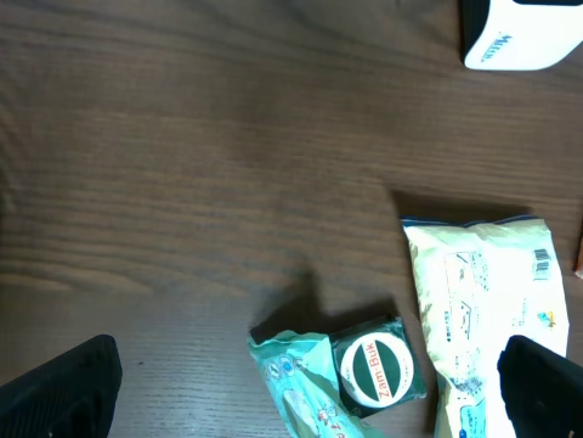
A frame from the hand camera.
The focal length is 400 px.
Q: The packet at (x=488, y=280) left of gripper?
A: No
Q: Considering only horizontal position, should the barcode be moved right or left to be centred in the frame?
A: left
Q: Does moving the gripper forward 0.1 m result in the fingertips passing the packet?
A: No
